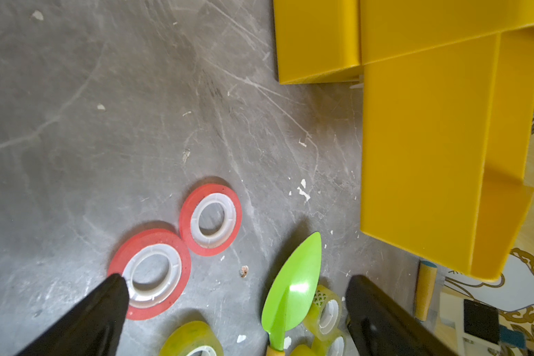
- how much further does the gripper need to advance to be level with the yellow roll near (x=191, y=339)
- 1.3 in.
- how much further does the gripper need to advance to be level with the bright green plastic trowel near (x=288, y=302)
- 3.5 in.
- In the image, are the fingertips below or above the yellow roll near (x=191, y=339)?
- Above.
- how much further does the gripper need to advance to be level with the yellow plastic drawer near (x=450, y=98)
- 2.1 in.
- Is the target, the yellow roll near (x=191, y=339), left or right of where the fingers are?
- Left.
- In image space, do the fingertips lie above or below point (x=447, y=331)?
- Above.
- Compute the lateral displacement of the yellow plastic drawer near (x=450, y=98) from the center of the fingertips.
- Right 4.3 in.
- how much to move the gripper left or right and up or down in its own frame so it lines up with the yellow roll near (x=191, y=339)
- Left 1.2 in / down 4.0 in.
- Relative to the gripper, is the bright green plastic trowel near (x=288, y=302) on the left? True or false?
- False.
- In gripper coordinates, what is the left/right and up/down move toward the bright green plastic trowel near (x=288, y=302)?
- Right 2.3 in / down 5.8 in.
